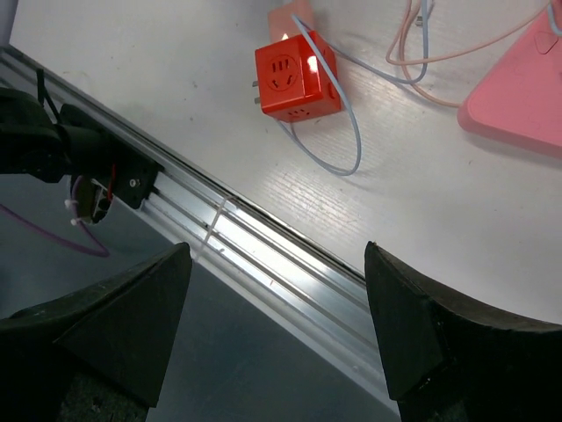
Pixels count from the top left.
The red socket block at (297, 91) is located 7.4 inches from the end effector's fingertips.
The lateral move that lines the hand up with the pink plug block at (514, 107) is 6.5 inches right.
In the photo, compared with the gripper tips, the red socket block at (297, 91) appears higher.
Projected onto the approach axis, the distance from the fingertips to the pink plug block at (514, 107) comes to 5.1 inches.
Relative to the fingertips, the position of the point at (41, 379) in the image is lower.
